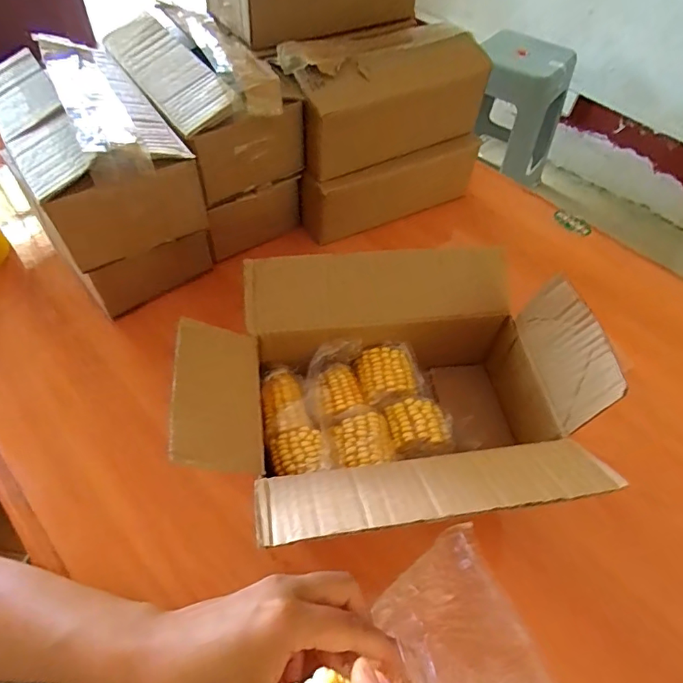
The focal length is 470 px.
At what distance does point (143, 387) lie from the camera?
0.401m

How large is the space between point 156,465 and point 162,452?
1.1 cm

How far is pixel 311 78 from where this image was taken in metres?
0.417

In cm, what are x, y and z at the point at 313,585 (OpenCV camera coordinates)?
(-1.6, 14.2, 27.7)

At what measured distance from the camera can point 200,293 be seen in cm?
48.8

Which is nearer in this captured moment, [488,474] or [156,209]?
[488,474]

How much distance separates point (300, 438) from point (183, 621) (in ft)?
0.416

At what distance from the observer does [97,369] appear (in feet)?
1.351

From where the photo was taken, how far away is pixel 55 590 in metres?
0.285

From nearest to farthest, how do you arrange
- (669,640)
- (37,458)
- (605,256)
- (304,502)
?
1. (304,502)
2. (669,640)
3. (37,458)
4. (605,256)

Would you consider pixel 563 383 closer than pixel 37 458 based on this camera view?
Yes

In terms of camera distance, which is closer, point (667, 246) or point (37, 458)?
point (37, 458)

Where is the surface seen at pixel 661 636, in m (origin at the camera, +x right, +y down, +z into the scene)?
(0.218, 0.201, 0.323)

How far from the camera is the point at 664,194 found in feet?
5.710

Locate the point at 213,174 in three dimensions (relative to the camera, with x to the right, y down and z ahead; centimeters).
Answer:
(-11.2, -14.7, 41.8)

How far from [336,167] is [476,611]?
0.397 meters

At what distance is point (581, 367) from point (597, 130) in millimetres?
1812

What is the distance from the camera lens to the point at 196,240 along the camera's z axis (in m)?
0.419

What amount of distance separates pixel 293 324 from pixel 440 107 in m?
0.286

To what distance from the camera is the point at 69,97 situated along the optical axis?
41.8 cm

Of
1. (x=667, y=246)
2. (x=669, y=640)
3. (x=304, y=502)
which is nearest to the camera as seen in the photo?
(x=304, y=502)

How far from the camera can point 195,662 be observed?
243mm

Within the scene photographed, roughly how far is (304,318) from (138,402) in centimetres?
15.9
